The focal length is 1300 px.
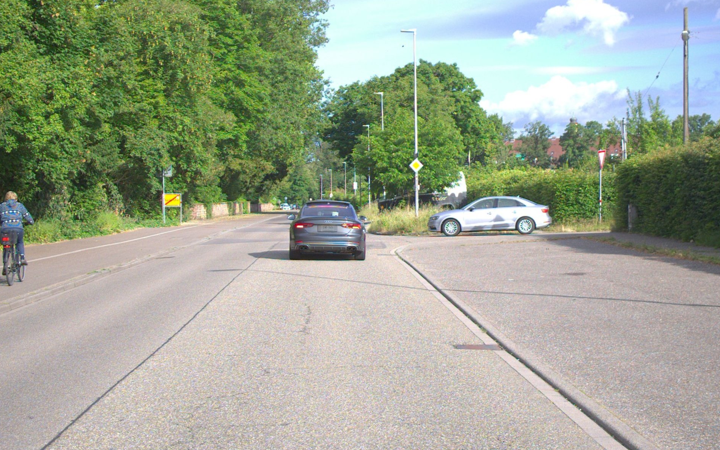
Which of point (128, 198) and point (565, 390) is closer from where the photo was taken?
point (565, 390)

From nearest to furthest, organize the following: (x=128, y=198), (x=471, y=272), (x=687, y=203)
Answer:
(x=471, y=272) < (x=687, y=203) < (x=128, y=198)

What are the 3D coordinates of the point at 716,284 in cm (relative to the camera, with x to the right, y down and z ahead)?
(572, 95, 2085)

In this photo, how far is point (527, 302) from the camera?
1921cm

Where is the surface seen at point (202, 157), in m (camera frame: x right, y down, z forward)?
(-8.88, -3.79, 73.41)

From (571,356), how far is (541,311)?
4.82 meters

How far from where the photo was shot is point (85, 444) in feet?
27.6

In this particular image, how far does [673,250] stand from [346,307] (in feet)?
42.6

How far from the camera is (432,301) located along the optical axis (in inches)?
794

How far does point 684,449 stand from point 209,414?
3402 millimetres

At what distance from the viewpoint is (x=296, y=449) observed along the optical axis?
8271 millimetres

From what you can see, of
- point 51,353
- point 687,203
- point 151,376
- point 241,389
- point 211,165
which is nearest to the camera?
point 241,389

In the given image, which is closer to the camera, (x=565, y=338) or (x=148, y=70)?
(x=565, y=338)

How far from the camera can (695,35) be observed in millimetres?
47290

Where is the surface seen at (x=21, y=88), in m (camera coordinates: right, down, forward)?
(-9.31, -3.74, 35.74)

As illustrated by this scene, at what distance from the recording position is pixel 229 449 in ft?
27.0

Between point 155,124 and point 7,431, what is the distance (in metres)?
61.4

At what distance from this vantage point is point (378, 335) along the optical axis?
1518 centimetres

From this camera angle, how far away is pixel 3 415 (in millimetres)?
9631

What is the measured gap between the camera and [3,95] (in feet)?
115

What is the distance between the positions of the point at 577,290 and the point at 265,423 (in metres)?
12.5

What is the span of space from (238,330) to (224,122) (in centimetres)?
6148

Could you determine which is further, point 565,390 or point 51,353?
point 51,353
